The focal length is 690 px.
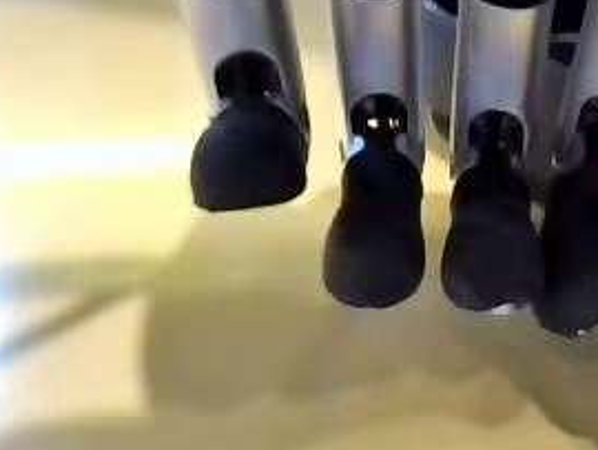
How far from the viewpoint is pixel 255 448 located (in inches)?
3.82

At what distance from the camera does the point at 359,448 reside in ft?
0.302

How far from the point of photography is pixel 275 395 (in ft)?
0.352

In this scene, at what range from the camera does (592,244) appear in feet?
0.316

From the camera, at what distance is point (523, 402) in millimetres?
90

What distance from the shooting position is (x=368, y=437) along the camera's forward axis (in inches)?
3.68

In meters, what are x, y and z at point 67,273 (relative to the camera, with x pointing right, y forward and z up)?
(-0.043, 0.148, -0.010)

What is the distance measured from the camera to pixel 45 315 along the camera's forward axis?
13.9cm

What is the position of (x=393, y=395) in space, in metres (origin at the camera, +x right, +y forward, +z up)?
(0.014, 0.100, -0.025)

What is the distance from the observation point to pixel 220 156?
0.108 m

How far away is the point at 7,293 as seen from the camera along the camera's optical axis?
148 mm
